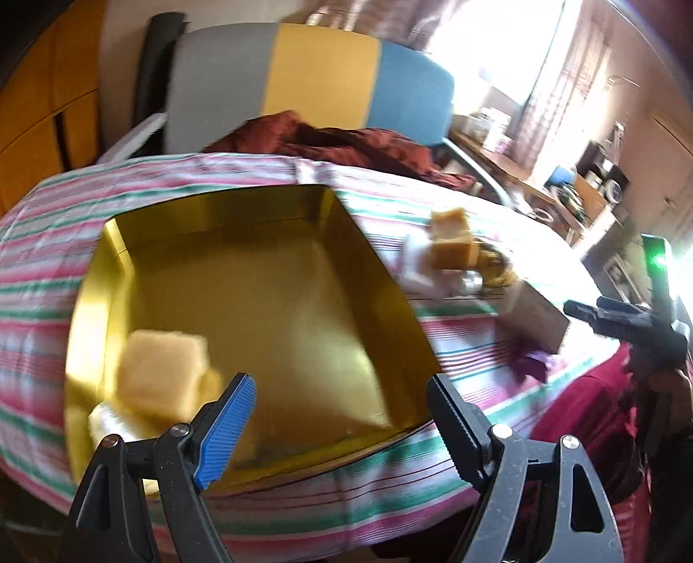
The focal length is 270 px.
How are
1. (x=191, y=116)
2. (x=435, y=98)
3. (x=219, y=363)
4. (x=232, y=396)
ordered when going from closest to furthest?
(x=232, y=396)
(x=219, y=363)
(x=191, y=116)
(x=435, y=98)

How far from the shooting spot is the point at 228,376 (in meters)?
0.192

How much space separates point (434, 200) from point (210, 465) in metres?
0.527

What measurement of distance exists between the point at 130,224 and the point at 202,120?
30.26 inches

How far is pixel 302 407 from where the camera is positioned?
0.193 m

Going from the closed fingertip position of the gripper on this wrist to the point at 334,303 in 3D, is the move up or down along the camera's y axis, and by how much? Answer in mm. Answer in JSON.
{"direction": "up", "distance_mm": 34}

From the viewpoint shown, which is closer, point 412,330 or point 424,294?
point 412,330

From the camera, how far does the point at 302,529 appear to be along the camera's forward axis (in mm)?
135

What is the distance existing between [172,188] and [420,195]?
43.8 centimetres

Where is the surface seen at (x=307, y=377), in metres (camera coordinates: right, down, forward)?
(-0.026, 0.060, 0.209)

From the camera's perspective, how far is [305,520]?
140 millimetres

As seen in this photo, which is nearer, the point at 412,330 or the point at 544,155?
the point at 412,330

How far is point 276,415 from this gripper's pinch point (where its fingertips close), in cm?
8.8

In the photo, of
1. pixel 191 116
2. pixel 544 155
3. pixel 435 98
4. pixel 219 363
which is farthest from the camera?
pixel 544 155

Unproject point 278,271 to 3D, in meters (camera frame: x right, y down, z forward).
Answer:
(-0.063, -0.032, 0.265)

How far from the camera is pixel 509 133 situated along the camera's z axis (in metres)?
1.160

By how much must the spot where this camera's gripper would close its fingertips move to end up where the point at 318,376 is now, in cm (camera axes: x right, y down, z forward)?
(-1.8, 2.5, 8.1)

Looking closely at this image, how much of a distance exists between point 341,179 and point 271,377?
348 millimetres

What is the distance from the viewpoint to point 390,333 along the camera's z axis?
23.3 cm

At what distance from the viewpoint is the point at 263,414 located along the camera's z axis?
18.3cm

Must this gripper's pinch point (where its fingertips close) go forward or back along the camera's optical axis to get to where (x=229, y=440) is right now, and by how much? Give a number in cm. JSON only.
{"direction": "back", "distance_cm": 4.8}

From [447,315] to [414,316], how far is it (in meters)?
0.104

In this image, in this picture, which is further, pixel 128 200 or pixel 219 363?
pixel 128 200

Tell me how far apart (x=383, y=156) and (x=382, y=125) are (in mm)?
452

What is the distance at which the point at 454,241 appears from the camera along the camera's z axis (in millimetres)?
266

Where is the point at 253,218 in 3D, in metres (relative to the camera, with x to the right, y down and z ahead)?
(-0.102, -0.098, 0.289)

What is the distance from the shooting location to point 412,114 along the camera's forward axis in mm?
824
